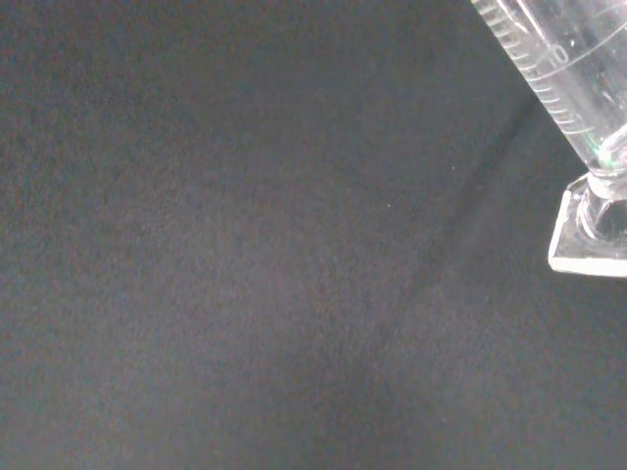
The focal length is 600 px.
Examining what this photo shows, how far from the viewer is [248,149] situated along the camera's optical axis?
285 mm

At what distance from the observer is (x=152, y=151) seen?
27.9cm

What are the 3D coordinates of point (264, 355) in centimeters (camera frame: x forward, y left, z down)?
(31.8, 2.8, 6.4)

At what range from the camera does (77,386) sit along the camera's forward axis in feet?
1.01

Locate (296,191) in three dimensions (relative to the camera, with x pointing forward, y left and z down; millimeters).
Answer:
(294, 10, -22)

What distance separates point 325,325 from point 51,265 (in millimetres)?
139

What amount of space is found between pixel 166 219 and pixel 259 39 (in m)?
0.10

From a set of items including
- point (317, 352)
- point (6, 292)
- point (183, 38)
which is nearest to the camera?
point (183, 38)

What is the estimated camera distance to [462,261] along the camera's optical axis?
0.32 meters

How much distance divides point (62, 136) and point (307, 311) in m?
0.14

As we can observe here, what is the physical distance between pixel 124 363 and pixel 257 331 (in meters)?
0.07

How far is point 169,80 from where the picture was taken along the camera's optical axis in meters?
0.27

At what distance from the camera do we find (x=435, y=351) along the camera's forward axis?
1.086 ft

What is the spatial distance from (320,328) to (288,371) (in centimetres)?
3.0

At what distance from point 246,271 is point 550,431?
0.677ft

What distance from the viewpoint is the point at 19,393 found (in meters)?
0.31

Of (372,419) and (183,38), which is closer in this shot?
(183,38)

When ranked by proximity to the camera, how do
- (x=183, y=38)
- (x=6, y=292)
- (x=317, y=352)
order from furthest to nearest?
(x=317, y=352), (x=6, y=292), (x=183, y=38)

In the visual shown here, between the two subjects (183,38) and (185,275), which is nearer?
(183,38)

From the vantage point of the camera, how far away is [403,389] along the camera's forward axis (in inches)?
13.21

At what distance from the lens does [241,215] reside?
0.29 metres

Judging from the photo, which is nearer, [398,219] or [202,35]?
[202,35]

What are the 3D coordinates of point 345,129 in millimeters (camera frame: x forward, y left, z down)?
(288, -14, -51)
